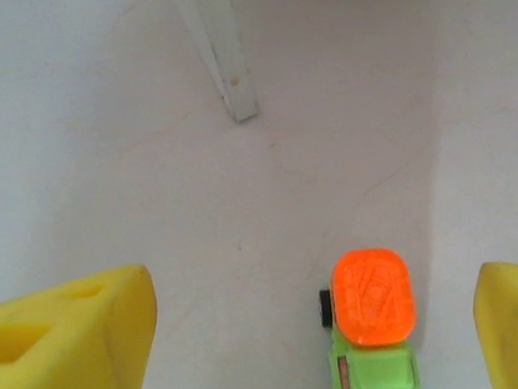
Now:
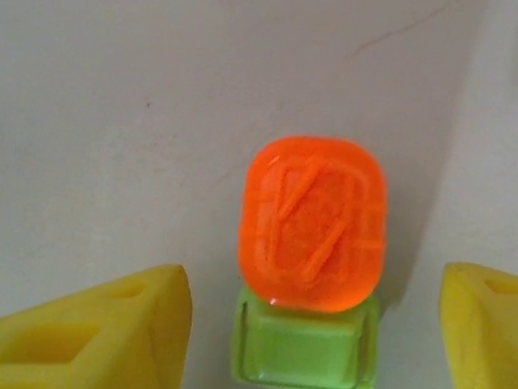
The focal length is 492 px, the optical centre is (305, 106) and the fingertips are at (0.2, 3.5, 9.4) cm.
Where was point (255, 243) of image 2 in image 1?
[348, 312]
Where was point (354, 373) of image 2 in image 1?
[412, 378]
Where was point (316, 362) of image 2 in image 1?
[391, 374]
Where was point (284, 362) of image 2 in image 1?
[374, 377]
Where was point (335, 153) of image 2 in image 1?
[379, 255]
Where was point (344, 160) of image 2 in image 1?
[384, 257]
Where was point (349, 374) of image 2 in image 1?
[409, 378]
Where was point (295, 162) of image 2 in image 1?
[359, 263]
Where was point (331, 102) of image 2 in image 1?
[355, 228]
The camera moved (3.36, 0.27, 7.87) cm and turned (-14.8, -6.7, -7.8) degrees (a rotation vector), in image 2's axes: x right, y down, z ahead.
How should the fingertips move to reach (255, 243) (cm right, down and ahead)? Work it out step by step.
In image 1: (348, 312)
Lens distortion: small
Without the rotation = (348, 312) rotated by (14.8, 6.7, 7.8) degrees = (383, 184)
Parallax in x = 383 − 255 = 128 px
Pixels from centre = 383 − 305 = 78 px
Depth = (focal length × move right − pixels from centre × move ahead) ÷ parallax = (492 × 3.36 − 78 × 7.87) ÷ 128 = (1653.12 − 613.86) ÷ 128 = 1039.26 ÷ 128 = 8.1 cm
Right of the camera = (x − centre x) × depth ÷ focal length = (255 − 305) × 8.1 ÷ 492 = -0.8 cm
Down from the camera = (y − centre y) × depth ÷ focal length = (243 − 106) × 8.1 ÷ 492 = 2.3 cm
From the fingertips = (right, down, depth) − fingertips = (-0.8, 2.3, 8.1) − (0.2, 3.5, 9.4) = (-1.0, -1.2, -1.3) cm
Between the fingers? maybe
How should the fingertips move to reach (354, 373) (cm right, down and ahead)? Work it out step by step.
In image 1: (412, 378)
Lens distortion: small
Without the rotation = (412, 378) rotated by (14.8, 6.7, 7.8) degrees = (432, 249)
Parallax in y = 249 − 373 = -124 px
Pixels from centre = 249 − 106 = 143 px
Depth = (focal length × move down − pixels from centre × move ahead) ÷ parallax = (492 × 0.27 − 143 × 7.87) ÷ (-124) = (132.84 − 1125.41) ÷ (-124) = -992.57 ÷ (-124) = 8.0 cm
Right of the camera = (x − centre x) × depth ÷ focal length = (354 − 305) × 8.0 ÷ 492 = 0.8 cm
Down from the camera = (y − centre y) × depth ÷ focal length = (373 − 106) × 8.0 ÷ 492 = 4.3 cm
From the fingertips = (right, down, depth) − fingertips = (0.8, 4.3, 8.0) − (0.2, 3.5, 9.4) = (0.6, 0.8, -1.4) cm
Between the fingers? yes
